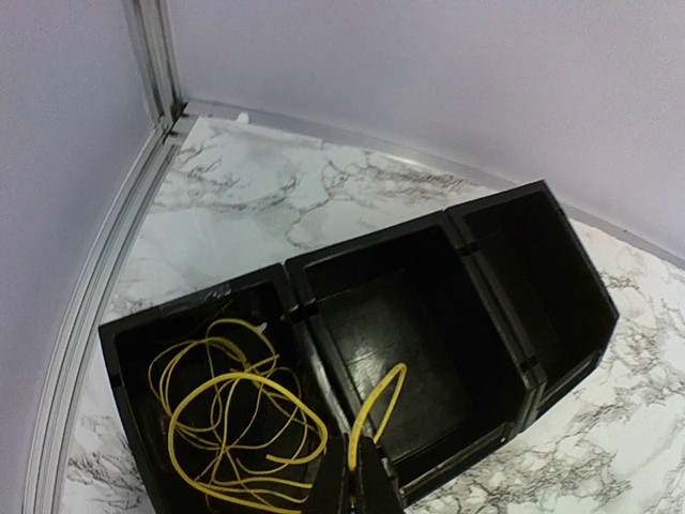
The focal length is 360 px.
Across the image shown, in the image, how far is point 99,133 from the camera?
0.896 feet

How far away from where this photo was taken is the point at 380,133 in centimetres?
38.4

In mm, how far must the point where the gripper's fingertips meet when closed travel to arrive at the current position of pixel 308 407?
146

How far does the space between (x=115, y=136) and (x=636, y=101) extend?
52.6 centimetres

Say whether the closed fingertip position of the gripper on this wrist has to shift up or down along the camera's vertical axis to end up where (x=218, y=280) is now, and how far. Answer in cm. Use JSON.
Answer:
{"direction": "up", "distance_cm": 4.0}

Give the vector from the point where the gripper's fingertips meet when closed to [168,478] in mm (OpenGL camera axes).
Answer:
(-102, -66, -67)

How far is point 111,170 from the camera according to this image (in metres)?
0.312

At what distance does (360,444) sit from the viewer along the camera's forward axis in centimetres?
8.4

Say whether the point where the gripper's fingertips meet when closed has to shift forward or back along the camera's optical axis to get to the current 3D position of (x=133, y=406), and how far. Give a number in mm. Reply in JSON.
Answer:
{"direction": "forward", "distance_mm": 71}

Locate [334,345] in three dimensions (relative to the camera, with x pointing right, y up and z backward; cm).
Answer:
(-0.8, -4.5, -19.9)

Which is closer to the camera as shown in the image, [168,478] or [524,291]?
[168,478]

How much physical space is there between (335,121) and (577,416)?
15.90 inches

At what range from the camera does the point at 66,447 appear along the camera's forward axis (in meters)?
0.204

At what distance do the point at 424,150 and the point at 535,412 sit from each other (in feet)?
0.974

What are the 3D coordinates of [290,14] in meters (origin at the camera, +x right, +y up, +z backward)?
(-0.052, 0.223, -0.267)

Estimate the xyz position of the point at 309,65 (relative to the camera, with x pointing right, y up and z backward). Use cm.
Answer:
(-3.9, 19.5, -31.8)

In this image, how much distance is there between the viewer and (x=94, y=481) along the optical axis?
0.641ft

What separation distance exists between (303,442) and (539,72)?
1.212 feet

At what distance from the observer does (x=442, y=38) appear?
0.871ft

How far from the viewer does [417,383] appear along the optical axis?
275 millimetres

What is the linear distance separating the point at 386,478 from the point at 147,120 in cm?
42.9

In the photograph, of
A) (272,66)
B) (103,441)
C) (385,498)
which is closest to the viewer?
(385,498)

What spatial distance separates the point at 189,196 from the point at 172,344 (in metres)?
0.151

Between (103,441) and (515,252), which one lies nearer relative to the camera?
(103,441)

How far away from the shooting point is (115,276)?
0.905 feet

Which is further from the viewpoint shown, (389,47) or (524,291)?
(524,291)

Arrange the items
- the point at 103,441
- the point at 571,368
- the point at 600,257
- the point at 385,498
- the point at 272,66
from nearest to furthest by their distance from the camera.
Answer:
the point at 385,498, the point at 103,441, the point at 571,368, the point at 272,66, the point at 600,257
